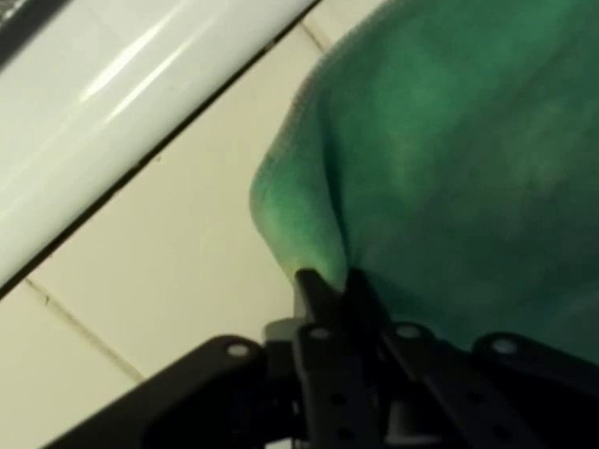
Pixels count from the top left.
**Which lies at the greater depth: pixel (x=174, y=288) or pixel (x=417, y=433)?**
pixel (x=174, y=288)

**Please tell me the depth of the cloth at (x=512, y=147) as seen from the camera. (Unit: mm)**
176

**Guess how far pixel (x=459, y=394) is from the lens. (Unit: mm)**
102

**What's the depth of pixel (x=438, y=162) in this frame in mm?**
173

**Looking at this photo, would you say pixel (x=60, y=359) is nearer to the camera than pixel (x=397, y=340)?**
No.

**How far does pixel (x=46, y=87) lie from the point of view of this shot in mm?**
162

